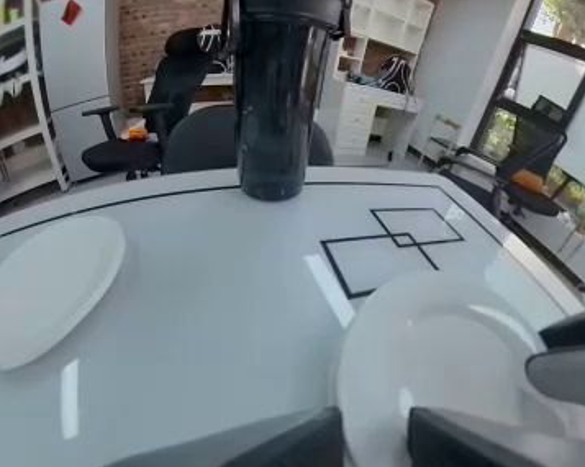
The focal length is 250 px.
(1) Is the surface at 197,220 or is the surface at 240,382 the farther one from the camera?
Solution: When the surface at 197,220 and the surface at 240,382 are compared by camera distance, the farther is the surface at 197,220.
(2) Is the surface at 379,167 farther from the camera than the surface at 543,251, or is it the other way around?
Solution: Comparing the surface at 543,251 and the surface at 379,167, the more distant object is the surface at 379,167.
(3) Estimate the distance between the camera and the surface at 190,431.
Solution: The camera sees the surface at 190,431 at a depth of 0.10 meters.
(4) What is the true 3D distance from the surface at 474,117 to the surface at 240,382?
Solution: The direct distance between the surface at 474,117 and the surface at 240,382 works out to 3.19 meters.
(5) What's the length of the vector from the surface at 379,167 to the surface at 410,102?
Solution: The segment joining the surface at 379,167 and the surface at 410,102 has a length of 0.86 meters.
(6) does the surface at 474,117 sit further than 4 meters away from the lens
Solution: No
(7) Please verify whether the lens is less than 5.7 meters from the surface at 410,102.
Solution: Yes
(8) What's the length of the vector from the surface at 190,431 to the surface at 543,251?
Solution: The 3D distance between the surface at 190,431 and the surface at 543,251 comes to 2.71 meters.
